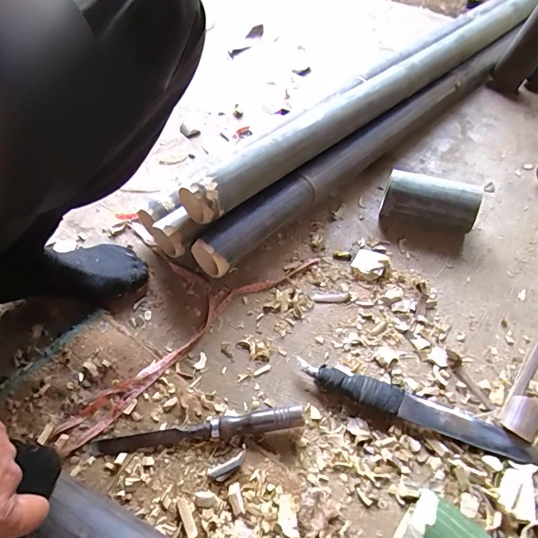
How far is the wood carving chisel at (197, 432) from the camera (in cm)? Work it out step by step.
Edges: (90, 449), (303, 414)
Real span ~ 25.0 cm
Span in the image = sqrt((303 - 90)**2 + (449 - 414)**2) = 216 px
Focal length ~ 400 px
Depth = focal length * real span / span in the image = 400 * 25.0 / 216 = 46.3 cm
